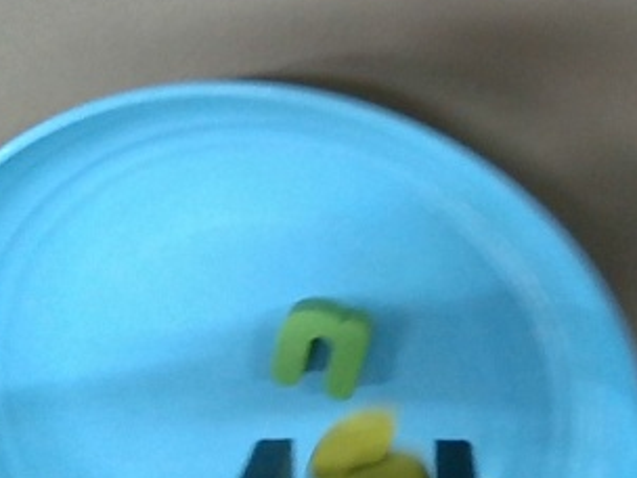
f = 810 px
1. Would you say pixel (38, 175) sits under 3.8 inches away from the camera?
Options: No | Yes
No
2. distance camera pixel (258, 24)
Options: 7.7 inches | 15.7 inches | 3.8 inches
7.7 inches
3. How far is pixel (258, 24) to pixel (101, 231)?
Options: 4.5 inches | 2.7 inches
2.7 inches
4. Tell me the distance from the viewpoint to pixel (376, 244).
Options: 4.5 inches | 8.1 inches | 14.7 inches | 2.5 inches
8.1 inches
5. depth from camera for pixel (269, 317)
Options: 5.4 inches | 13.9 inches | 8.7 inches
8.7 inches
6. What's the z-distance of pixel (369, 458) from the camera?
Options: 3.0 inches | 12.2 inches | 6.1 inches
6.1 inches
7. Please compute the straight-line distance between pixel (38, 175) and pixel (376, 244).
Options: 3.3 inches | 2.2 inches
3.3 inches
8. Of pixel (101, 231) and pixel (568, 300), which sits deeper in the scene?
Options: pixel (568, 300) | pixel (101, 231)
pixel (101, 231)
